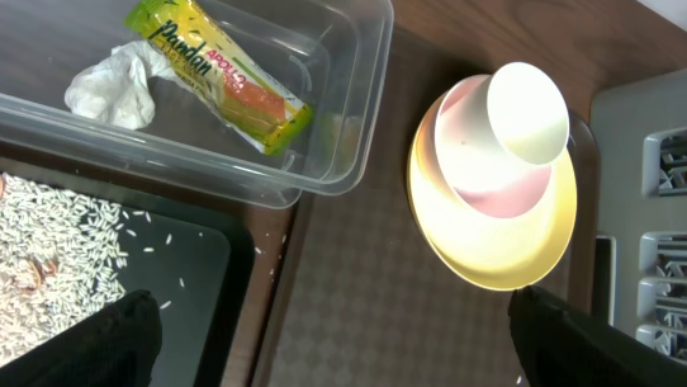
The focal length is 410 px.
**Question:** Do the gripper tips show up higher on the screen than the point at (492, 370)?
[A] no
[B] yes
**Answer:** B

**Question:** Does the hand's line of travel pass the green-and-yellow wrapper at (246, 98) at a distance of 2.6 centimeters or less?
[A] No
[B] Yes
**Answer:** A

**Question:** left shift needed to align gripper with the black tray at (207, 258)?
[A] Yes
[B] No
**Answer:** A

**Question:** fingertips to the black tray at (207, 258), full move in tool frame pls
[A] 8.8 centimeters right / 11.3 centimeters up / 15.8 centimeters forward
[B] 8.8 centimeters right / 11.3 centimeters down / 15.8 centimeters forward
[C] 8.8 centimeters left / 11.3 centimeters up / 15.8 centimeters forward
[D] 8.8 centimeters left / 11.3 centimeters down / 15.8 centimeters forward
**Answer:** D

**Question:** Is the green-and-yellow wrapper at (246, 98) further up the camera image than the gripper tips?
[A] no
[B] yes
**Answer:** B

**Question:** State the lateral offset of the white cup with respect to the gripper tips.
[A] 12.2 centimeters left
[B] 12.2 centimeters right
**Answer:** B

